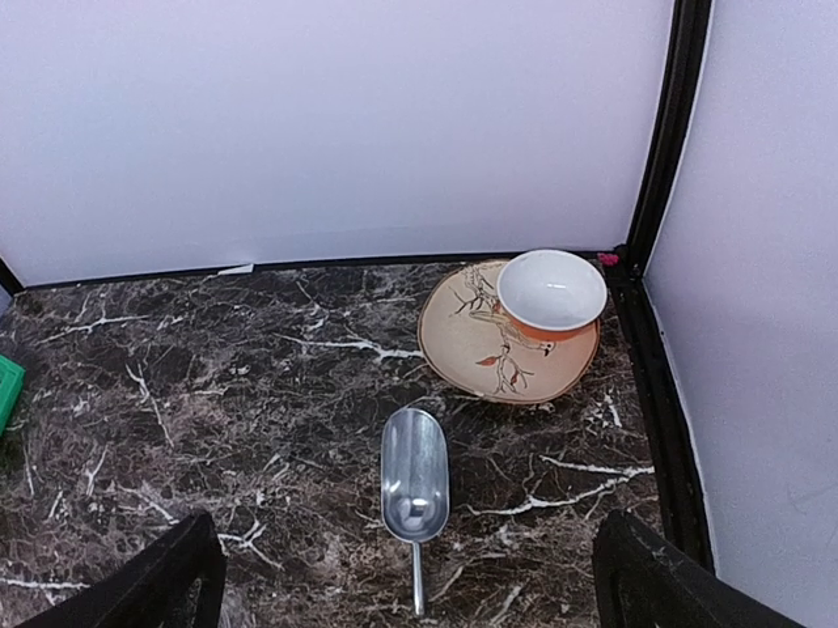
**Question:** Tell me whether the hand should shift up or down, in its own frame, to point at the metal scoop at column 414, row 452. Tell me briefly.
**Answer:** Move down.

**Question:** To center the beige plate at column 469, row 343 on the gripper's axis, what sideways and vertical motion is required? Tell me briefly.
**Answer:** The gripper should go 6.7 centimetres right and 15.1 centimetres down.

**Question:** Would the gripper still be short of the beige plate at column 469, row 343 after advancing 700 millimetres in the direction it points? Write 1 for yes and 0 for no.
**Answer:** 0

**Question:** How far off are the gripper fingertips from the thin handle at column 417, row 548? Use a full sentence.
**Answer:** Measured from the fingertips, the thin handle at column 417, row 548 is 30.1 centimetres away.

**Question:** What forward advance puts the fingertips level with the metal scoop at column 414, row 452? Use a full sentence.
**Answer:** Along the tool axis, the metal scoop at column 414, row 452 sits beyond the tool tip by 22.0 centimetres.

